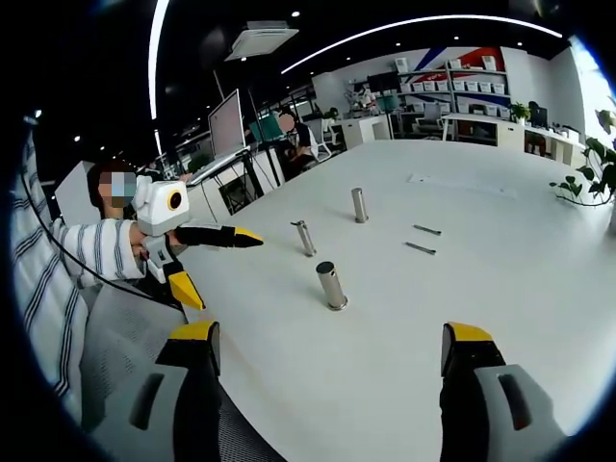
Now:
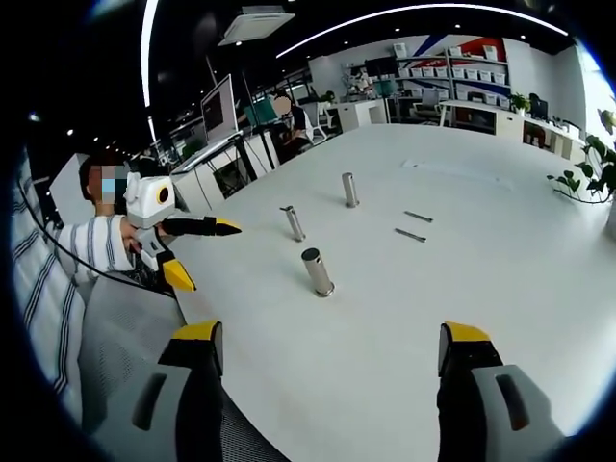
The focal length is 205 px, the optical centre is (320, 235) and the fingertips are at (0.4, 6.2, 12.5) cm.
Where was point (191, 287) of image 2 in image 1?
[199, 305]
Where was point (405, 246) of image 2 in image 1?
[415, 259]
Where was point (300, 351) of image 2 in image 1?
[314, 365]
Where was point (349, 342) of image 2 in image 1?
[363, 354]
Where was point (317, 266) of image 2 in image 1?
[331, 279]
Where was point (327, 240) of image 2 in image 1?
[339, 254]
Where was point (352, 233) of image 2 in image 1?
[363, 247]
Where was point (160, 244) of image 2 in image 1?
[169, 254]
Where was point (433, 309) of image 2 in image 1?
[443, 318]
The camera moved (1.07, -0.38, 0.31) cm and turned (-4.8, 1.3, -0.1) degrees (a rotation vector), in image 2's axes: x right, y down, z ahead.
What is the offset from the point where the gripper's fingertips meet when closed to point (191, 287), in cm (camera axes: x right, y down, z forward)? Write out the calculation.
Same point in image 1: (199, 305)
Lens distortion: too large to triangulate
Estimated depth ≈ 18.0 cm
Right of the camera ≈ -13.8 cm
Down from the camera ≈ 5.5 cm
From the fingertips = (right, down, depth) − fingertips = (-13.8, 5.5, 18.0) − (0.4, 6.2, 12.5) = (-14.2, -0.7, 5.5) cm
If I closed now, would that point be between the fingertips? no
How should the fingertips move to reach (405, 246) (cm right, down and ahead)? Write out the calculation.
Same point in image 1: (415, 259)
Lens distortion: small
Without the rotation = (415, 259) rotated by (4.8, -1.3, 0.1) degrees = (409, 242)
Disparity in x = 409 − 405 = 4 px, too small to triangulate
Estimated depth ≈ 27.5 cm
Right of the camera ≈ 12.0 cm
Down from the camera ≈ 1.5 cm
From the fingertips = (right, down, depth) − fingertips = (12.0, 1.5, 27.5) − (0.4, 6.2, 12.5) = (11.6, -4.7, 15.0) cm
If I closed now, would that point be between the fingertips? no
